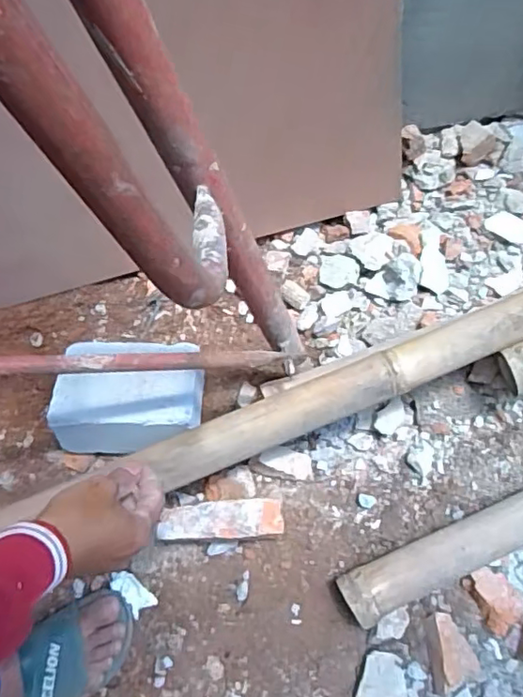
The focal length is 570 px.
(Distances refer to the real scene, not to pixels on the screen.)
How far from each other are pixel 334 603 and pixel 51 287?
2.247 feet

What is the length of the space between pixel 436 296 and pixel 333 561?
0.44 meters

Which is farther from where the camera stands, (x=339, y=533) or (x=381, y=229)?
(x=381, y=229)

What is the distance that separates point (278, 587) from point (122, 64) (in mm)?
677

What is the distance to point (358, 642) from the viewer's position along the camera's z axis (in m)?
0.76

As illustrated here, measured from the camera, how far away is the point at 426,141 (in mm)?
981

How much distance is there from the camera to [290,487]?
0.86m

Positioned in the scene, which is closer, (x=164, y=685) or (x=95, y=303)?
(x=164, y=685)

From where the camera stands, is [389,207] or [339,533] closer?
[339,533]

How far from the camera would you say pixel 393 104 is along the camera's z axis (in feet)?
2.97

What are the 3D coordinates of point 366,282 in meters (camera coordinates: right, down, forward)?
(0.181, -0.114, 0.957)

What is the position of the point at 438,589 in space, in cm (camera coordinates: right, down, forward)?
(23.5, 31.6, 75.6)

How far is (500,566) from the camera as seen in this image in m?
0.77

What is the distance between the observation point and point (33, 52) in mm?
170

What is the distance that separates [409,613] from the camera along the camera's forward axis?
2.498 ft

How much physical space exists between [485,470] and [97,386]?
23.02 inches

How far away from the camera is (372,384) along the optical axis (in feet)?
2.44

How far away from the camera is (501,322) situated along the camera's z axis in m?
0.74

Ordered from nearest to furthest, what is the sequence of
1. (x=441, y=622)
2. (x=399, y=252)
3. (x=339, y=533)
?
(x=441, y=622) < (x=339, y=533) < (x=399, y=252)

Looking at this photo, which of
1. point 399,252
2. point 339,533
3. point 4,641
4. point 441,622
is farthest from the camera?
point 399,252

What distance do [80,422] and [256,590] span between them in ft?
1.09

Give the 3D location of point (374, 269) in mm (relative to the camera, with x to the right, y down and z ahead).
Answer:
(194, -136, 951)

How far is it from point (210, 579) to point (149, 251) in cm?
65.8
